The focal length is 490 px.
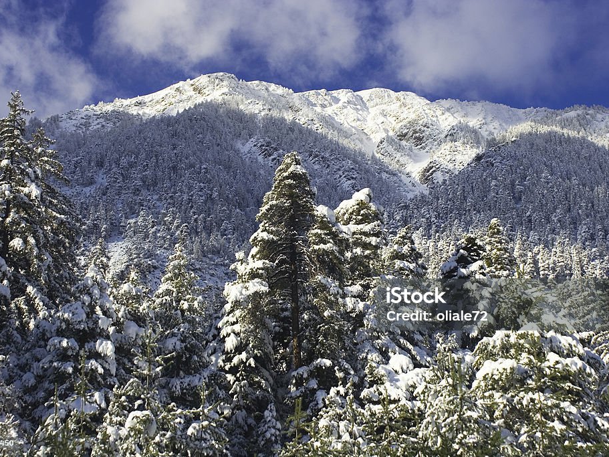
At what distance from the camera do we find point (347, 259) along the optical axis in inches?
682

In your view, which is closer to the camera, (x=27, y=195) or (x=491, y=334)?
(x=27, y=195)

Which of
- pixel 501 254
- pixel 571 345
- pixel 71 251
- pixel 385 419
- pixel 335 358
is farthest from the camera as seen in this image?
pixel 501 254

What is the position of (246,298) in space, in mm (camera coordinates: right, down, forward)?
(-1748, 2117, 14706)

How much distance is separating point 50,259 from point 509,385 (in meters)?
14.0

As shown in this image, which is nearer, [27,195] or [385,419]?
[385,419]

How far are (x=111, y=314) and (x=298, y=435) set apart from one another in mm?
8485

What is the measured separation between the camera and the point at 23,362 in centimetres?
1331

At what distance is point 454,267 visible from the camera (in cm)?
2576

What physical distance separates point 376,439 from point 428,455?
1280mm

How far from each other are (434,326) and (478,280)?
10.0 ft

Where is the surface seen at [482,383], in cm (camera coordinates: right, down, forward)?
(286, 249, 781)

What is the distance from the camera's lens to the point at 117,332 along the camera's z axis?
14394 mm

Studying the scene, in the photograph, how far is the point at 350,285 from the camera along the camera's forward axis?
17.8 meters

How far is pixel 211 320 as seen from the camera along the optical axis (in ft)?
61.8

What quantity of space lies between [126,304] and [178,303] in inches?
75.8

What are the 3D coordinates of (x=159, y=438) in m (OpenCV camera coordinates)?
(-2.58, 3.74, 8.71)

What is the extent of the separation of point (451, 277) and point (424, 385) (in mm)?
18954

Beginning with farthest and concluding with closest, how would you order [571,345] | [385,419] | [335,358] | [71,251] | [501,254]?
[501,254] > [71,251] > [335,358] > [571,345] > [385,419]

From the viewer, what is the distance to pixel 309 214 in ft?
53.8

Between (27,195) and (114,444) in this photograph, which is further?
(27,195)

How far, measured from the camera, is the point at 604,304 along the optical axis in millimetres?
24233

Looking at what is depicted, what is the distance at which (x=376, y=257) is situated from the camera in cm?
1969
